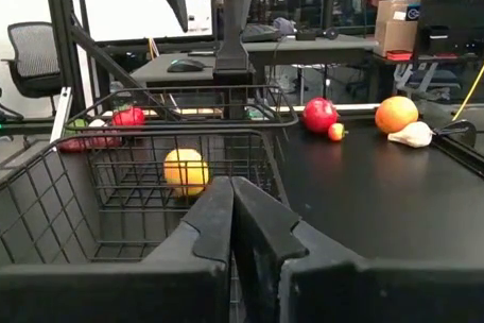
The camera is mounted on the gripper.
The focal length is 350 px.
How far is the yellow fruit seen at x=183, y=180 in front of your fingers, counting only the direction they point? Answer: About 0.323 metres
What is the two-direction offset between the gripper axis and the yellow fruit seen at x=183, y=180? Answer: Left 0.037 metres, down 0.170 metres
